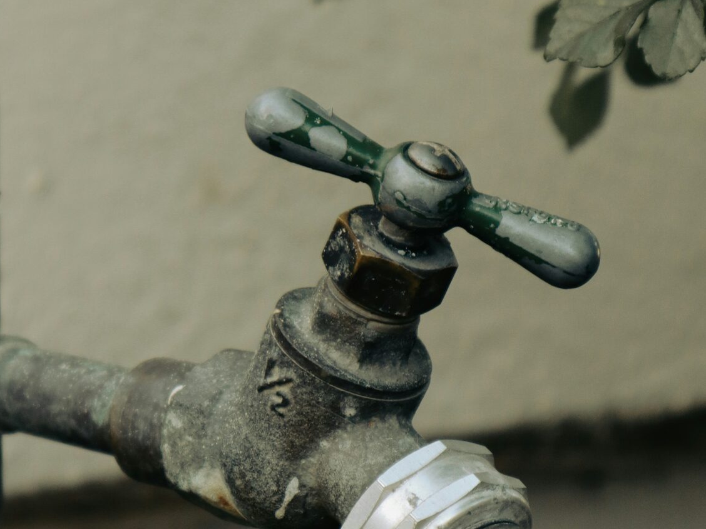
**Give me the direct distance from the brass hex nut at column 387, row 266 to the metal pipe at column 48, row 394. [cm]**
10.3 centimeters

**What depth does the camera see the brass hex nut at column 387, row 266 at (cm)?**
50.5 centimeters

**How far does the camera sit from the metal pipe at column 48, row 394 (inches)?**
22.6 inches

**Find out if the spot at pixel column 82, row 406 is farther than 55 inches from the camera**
no

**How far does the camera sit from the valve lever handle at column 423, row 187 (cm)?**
49.1 centimeters

